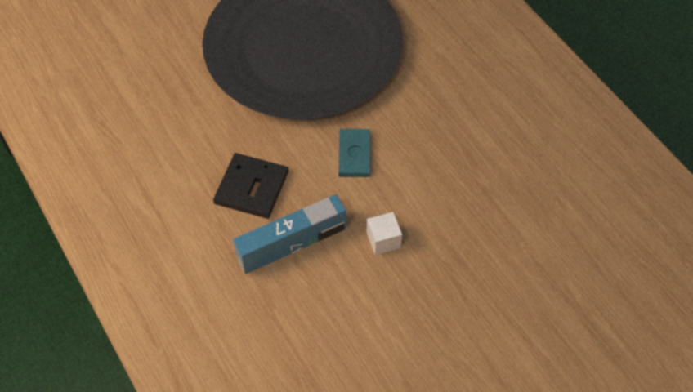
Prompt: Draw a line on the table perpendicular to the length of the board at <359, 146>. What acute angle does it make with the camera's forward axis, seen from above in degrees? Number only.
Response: 89

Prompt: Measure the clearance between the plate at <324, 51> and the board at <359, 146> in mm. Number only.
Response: 17

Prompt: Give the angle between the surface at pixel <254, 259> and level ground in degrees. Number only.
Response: 90

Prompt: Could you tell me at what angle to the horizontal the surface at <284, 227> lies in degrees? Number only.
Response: 0

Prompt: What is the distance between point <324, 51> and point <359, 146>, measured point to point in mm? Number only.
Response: 151

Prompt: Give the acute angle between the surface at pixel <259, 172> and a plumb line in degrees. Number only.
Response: 90

